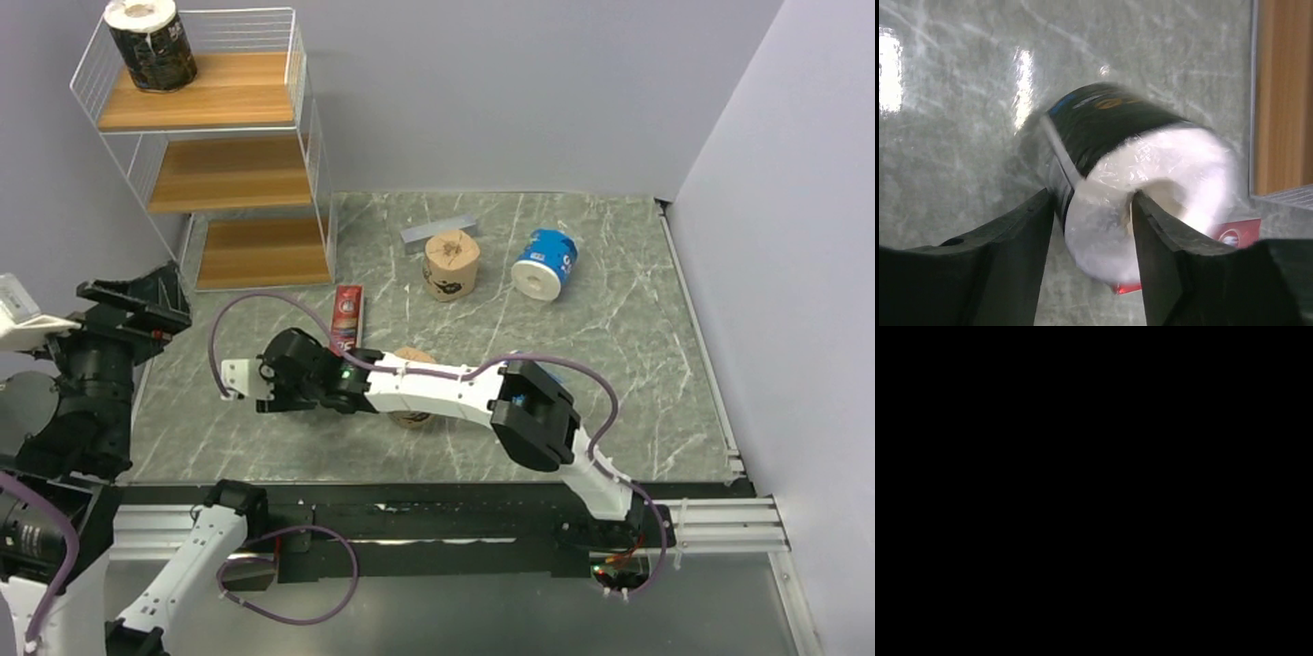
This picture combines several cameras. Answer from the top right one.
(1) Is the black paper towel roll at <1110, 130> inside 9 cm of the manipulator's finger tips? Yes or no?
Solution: Yes.
